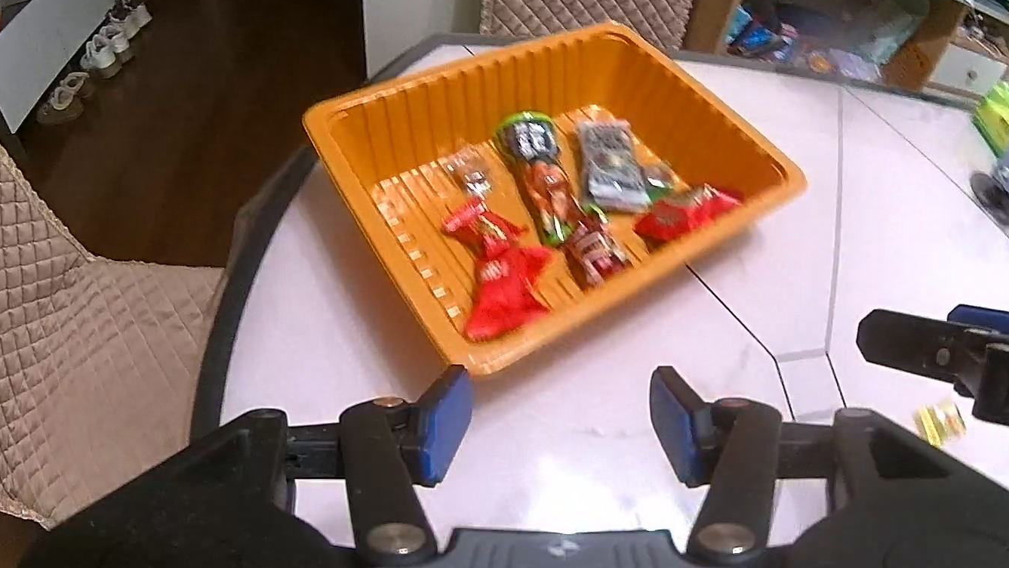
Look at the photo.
nearer of the red wrapper located at (502, 284) and the grey pack located at (613, 167): The red wrapper.
the orange tray located at (672, 100) observed depth: 42.5 cm.
the grey pack located at (613, 167)_width: 4.4 cm.
spatial distance the red wrapper located at (502, 284) to the orange tray located at (672, 100): 21.0 cm.
camera depth of the long green-topped pack located at (543, 174): 37.6 cm.
